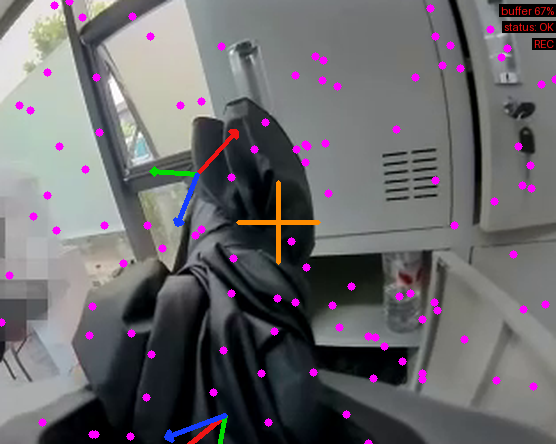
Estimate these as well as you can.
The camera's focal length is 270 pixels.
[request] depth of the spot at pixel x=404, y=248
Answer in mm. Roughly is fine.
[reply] about 375 mm
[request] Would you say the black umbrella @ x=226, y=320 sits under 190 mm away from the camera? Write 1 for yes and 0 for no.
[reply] 1
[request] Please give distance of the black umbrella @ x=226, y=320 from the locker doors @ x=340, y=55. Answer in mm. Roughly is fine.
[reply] about 337 mm
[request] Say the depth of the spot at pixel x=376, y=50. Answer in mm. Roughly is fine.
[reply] about 297 mm
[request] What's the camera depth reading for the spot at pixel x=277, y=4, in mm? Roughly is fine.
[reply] about 294 mm
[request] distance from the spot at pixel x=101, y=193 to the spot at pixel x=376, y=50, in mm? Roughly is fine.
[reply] about 1616 mm
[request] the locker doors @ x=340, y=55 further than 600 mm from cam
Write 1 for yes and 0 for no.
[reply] 0
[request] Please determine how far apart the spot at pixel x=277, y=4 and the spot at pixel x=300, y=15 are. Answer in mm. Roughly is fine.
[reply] about 33 mm
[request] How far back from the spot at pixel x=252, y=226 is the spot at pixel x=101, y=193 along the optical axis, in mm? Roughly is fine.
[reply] about 1276 mm
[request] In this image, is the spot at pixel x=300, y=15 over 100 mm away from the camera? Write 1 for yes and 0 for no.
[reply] 1
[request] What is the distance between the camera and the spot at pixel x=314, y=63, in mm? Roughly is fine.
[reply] about 314 mm
